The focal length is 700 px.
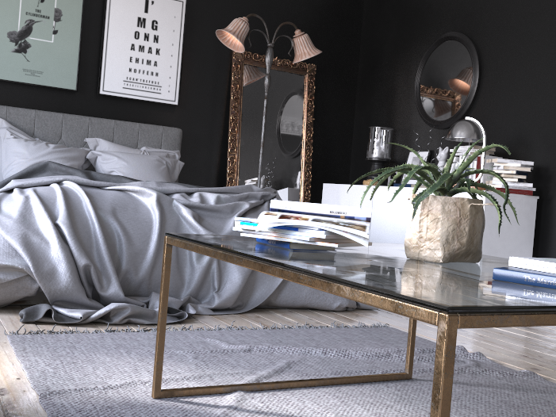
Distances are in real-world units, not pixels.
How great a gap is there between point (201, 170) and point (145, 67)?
114 cm

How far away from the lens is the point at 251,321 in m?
3.99

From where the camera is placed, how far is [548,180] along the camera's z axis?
545 cm

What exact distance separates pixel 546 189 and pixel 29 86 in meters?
4.57

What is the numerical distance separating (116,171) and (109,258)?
7.71 feet

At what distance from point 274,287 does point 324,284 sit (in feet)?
9.64

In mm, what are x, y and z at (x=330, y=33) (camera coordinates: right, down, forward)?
(588, -1958, 7847)

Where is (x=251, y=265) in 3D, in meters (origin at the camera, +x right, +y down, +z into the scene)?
(-0.07, 0.14, 1.78)

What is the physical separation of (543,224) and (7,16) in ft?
16.1

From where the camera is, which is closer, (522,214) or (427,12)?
(522,214)

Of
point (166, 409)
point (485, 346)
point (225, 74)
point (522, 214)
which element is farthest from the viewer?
point (225, 74)

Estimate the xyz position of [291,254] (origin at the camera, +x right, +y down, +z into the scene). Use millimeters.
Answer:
(37, 124, 1885)

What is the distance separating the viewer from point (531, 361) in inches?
135

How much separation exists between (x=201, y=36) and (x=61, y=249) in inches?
155

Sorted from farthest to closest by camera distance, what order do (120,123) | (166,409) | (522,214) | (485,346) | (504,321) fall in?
(120,123) > (522,214) > (485,346) > (166,409) > (504,321)

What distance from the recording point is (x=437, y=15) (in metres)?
6.83

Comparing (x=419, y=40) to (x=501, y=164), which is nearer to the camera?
(x=501, y=164)

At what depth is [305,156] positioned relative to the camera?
7.65 meters

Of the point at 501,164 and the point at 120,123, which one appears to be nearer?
the point at 501,164

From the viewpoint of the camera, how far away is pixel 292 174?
7579mm

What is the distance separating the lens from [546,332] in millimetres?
4317

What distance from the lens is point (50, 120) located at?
6418mm

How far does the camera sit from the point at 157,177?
625 centimetres
